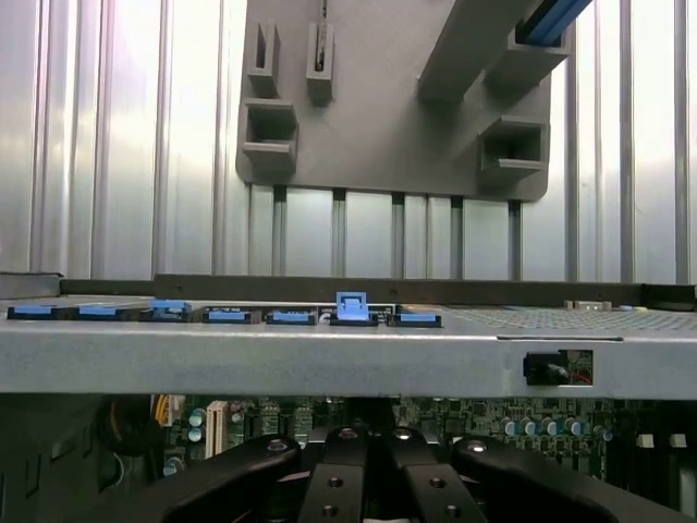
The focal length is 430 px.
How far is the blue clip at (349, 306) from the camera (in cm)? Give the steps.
Real size ≈ 1.1 cm
Endpoints: (337, 306), (367, 306)
Size in the image = 367 − 337 = 30 px
Distance = focal length × real size ÷ size in the image = 430 × 1.1 ÷ 30 = 15.8 cm
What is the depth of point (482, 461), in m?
0.095
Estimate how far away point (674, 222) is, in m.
0.295
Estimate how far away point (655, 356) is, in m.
0.118
